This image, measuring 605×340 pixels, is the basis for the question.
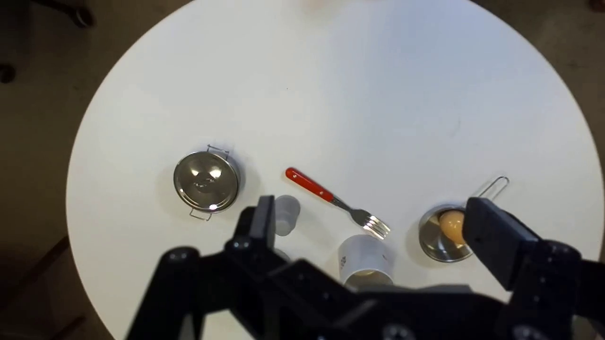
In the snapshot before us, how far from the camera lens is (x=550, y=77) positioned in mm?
484

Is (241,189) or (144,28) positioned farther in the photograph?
(144,28)

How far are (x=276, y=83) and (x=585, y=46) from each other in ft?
4.016

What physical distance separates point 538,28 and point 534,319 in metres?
1.417

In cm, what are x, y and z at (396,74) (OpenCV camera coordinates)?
(13.4, -14.0, 50.2)

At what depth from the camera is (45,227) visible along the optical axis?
155.5 cm

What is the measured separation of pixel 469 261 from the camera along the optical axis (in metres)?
0.584

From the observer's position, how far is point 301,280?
0.298 ft

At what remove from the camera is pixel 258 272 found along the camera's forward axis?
101 millimetres

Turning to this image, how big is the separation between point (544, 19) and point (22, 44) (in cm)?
187.3

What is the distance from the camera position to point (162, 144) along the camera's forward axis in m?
0.569

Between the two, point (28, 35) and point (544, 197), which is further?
point (28, 35)

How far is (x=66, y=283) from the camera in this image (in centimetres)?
158.3

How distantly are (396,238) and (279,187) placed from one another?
0.213m

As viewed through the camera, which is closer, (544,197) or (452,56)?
(452,56)

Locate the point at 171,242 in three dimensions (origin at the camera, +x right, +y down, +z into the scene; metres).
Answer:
(-0.237, 0.127, 0.624)

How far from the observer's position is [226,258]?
112 millimetres
